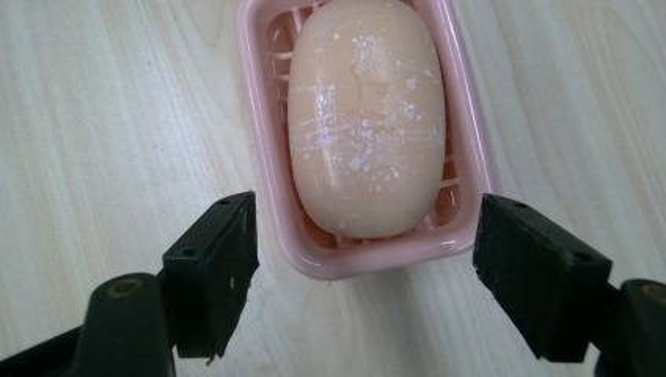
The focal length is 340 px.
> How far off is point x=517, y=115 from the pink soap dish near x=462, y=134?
1.9 inches.
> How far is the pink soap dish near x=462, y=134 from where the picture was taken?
5.2 inches.
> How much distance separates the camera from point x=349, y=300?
6.2 inches.
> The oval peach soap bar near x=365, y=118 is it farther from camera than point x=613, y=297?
Yes.
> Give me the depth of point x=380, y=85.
4.5 inches.
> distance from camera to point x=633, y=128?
6.1 inches.
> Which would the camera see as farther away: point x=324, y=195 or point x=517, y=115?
Point x=517, y=115.
